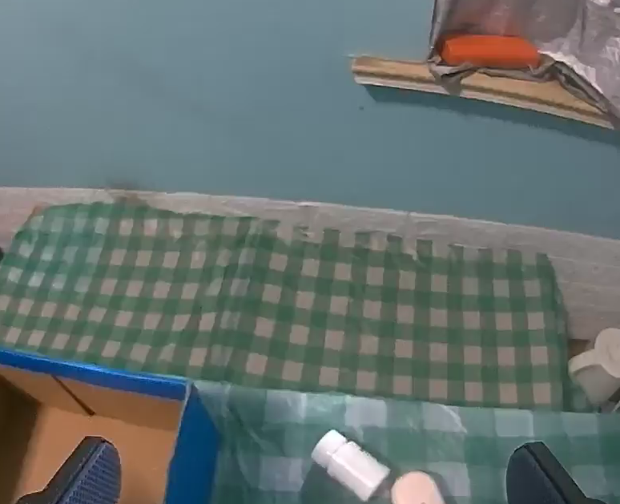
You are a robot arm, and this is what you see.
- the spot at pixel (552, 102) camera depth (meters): 0.64
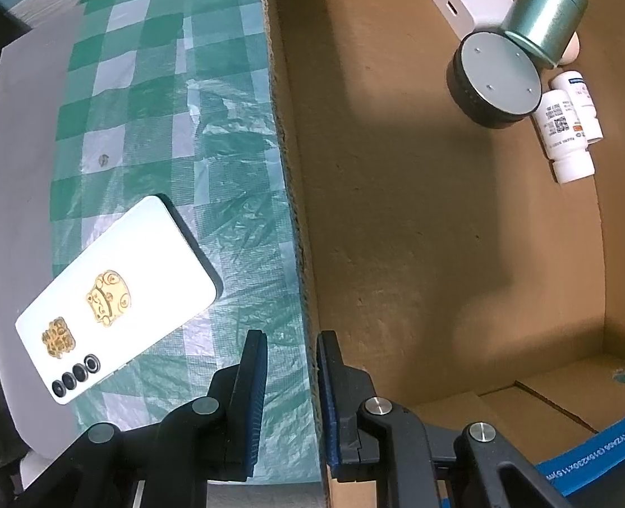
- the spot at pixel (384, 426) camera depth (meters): 0.07
